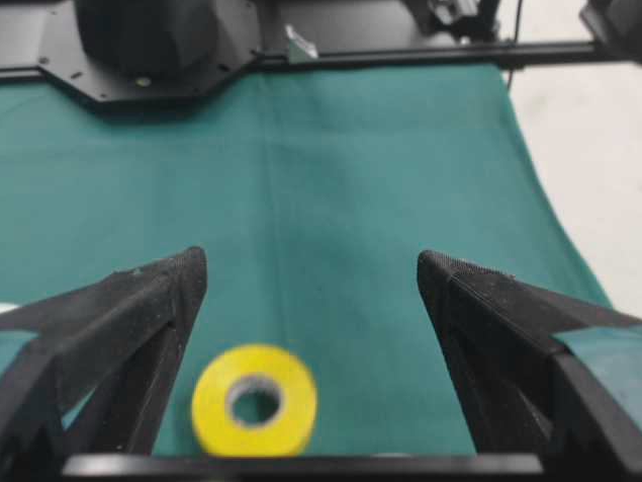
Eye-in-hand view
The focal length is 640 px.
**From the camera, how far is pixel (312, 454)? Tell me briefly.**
The depth of pixel (312, 454) is 40.3 centimeters.

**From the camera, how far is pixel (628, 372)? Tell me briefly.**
The depth of pixel (628, 372) is 9.0 centimeters.

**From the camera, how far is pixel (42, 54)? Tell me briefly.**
The depth of pixel (42, 54) is 58.9 centimeters.

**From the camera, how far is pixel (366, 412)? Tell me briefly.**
The depth of pixel (366, 412) is 40.9 centimeters.

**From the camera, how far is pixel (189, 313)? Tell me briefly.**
The depth of pixel (189, 313) is 15.4 centimeters.

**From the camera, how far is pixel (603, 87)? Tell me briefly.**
The depth of pixel (603, 87) is 203.8 centimeters.

